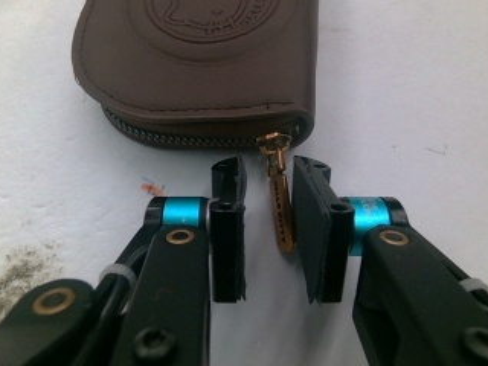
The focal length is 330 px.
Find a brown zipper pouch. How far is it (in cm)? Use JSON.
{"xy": [195, 67], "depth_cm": 10.6}
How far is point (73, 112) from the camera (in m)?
0.134
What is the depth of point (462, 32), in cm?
14.4
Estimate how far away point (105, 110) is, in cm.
12.5
